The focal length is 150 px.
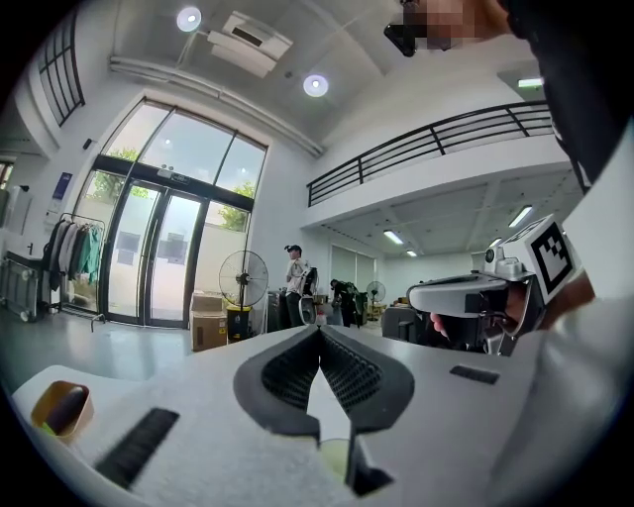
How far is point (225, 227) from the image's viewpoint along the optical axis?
2758 millimetres

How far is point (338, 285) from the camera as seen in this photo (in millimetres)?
3621

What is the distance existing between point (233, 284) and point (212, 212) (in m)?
1.650

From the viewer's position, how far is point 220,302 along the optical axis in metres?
2.113

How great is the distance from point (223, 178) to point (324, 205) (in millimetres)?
2324

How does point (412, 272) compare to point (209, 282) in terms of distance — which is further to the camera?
point (412, 272)

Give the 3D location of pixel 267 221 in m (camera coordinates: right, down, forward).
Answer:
(-1.079, -0.671, 3.167)

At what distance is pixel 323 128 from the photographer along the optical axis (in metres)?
4.018

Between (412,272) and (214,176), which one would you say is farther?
(412,272)

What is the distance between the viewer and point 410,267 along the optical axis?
19.334 ft

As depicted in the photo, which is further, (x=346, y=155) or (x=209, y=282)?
(x=346, y=155)

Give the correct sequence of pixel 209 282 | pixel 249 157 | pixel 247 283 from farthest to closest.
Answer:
pixel 249 157 → pixel 209 282 → pixel 247 283

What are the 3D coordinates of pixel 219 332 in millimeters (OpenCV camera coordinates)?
(-1372, 1137, 1735)

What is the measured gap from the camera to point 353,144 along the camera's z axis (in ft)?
10.553

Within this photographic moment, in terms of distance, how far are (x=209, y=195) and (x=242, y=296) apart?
2133 mm

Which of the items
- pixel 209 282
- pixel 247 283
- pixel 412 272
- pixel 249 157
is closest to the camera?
pixel 247 283

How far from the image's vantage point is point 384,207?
2.572 metres

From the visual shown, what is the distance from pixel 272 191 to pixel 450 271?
6.881 metres

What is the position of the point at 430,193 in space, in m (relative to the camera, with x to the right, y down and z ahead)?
(1.739, -0.894, 1.885)

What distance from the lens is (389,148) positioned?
2.486m

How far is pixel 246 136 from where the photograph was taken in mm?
3106

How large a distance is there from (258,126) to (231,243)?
3121 millimetres

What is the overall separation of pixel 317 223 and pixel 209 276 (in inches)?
100.38
